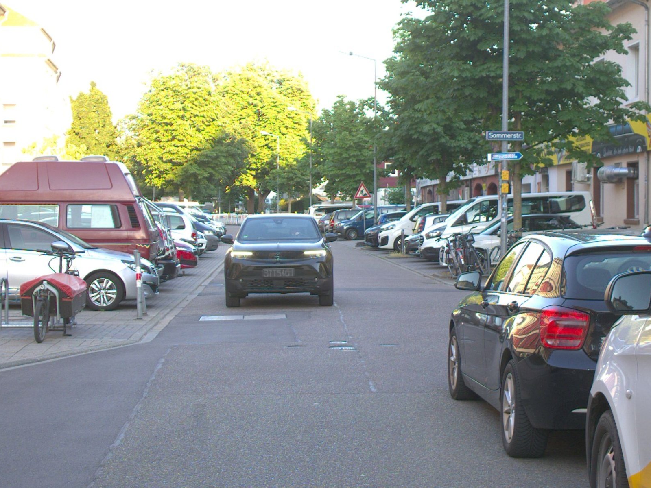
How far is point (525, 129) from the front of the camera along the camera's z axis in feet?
98.7

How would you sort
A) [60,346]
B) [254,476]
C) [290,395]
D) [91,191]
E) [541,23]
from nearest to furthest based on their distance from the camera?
[254,476], [290,395], [60,346], [91,191], [541,23]

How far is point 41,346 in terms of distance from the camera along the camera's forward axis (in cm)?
1622

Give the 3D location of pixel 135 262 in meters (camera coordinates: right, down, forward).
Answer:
(-3.04, 0.29, 22.34)

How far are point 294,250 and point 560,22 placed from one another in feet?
45.4

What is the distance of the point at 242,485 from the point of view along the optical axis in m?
7.96

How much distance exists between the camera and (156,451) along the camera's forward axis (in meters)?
9.08

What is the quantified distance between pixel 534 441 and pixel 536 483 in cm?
41

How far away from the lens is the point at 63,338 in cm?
1716

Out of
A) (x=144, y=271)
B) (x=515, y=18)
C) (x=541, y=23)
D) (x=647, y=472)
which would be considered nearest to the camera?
(x=647, y=472)

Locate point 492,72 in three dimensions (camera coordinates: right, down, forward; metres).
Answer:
(3.85, -3.94, 32.23)

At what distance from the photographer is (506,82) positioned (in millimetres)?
33991

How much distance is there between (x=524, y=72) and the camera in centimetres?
3222

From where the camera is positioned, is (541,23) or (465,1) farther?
(541,23)

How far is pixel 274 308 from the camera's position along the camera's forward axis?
22.3 m

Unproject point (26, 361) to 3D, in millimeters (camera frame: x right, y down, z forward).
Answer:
(-3219, 1257, 14974)

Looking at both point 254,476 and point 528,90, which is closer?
point 254,476

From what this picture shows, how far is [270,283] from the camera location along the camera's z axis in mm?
22415

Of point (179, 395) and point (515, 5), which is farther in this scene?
point (515, 5)

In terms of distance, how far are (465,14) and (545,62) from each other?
2169 mm

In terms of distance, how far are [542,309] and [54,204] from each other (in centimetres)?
1739

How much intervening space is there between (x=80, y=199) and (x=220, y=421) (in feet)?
49.7

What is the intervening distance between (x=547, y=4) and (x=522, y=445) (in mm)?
24366
